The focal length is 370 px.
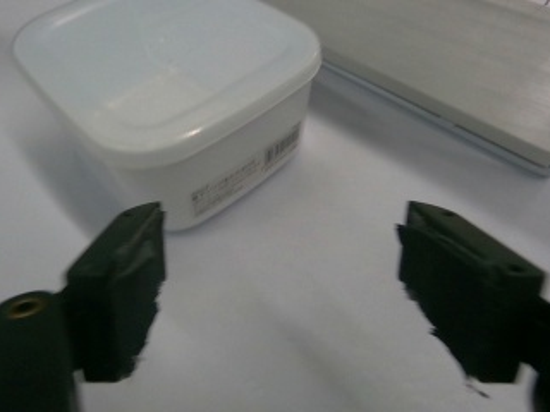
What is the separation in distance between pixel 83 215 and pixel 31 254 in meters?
0.030

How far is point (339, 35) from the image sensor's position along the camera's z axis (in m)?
0.260

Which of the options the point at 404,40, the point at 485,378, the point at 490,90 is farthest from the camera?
the point at 404,40

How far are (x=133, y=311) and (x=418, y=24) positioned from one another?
0.915ft

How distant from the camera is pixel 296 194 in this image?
0.654ft

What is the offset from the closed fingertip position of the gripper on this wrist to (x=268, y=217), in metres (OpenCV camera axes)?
(-0.005, -0.001, 0.078)

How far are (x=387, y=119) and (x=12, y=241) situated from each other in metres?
0.220

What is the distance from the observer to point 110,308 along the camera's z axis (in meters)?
0.064

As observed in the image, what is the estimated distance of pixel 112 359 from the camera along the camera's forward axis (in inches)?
2.58

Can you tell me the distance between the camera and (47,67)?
15.8 centimetres

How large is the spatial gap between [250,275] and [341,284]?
4.1 centimetres

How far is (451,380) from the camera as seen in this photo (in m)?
0.149

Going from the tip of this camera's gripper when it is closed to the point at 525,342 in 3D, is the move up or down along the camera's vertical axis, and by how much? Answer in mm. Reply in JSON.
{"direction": "down", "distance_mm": 19}

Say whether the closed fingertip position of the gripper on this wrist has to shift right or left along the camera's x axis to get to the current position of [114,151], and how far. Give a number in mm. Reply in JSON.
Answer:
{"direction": "left", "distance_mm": 59}

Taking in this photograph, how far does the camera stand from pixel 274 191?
0.200m

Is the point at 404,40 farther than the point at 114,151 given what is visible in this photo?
Yes

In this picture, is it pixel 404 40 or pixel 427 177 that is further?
pixel 404 40

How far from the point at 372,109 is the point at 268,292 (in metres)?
0.139

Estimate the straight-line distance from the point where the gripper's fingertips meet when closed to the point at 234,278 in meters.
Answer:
0.067

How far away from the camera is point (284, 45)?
6.60 inches

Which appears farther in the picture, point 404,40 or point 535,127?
point 404,40

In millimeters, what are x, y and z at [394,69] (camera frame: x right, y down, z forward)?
(74, -85, 237)

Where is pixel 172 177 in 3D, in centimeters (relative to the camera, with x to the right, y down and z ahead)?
(-4.0, -1.1, 14.5)

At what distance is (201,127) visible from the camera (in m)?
0.135

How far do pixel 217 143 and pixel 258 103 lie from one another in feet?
0.074

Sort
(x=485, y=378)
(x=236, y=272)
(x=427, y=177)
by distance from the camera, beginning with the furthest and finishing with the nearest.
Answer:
(x=427, y=177), (x=236, y=272), (x=485, y=378)

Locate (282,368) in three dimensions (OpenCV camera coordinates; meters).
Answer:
(0.003, 0.065, 0.149)
